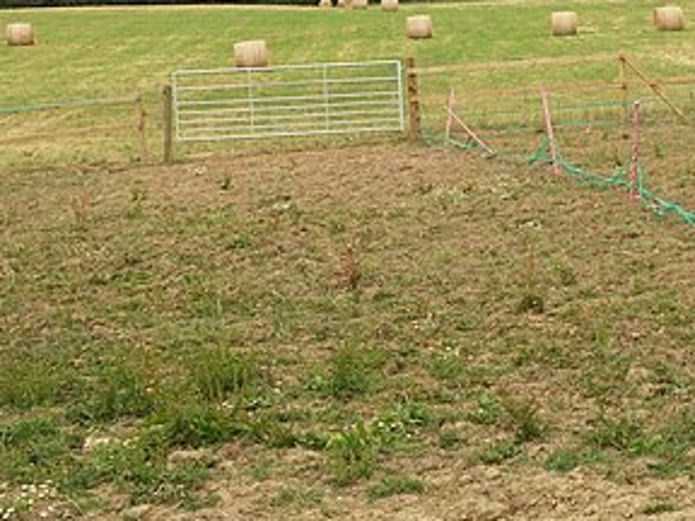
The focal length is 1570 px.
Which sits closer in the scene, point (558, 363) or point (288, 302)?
point (558, 363)

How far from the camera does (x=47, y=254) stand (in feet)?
56.3

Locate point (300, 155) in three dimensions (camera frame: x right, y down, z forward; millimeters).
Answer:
(-702, -1611, 24440)

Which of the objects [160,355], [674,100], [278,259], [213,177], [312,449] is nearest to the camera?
[312,449]

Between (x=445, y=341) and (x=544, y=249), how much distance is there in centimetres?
325

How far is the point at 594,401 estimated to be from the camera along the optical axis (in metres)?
10.5

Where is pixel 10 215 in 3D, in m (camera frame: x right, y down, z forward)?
(-4.12, -0.55, 20.17)

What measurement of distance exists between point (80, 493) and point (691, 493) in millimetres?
3658

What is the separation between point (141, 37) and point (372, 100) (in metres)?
26.7

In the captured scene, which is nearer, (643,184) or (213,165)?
(643,184)

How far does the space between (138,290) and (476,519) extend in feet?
22.8

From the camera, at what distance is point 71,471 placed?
10.0 meters

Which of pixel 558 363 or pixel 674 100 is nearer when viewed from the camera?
pixel 558 363

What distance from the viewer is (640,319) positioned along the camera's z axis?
12.3 meters

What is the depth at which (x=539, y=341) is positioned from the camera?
12.0 meters

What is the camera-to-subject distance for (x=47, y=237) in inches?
719

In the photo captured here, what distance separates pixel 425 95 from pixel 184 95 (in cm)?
585

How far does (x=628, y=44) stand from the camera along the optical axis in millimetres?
44340

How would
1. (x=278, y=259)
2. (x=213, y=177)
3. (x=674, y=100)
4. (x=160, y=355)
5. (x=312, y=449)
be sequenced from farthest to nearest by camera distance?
(x=674, y=100), (x=213, y=177), (x=278, y=259), (x=160, y=355), (x=312, y=449)

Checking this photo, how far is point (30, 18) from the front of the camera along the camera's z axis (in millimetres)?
67611

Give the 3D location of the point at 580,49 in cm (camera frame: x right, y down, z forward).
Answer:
(652, -594, 4378)

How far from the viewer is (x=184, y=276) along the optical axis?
15590mm

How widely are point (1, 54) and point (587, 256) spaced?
1610 inches
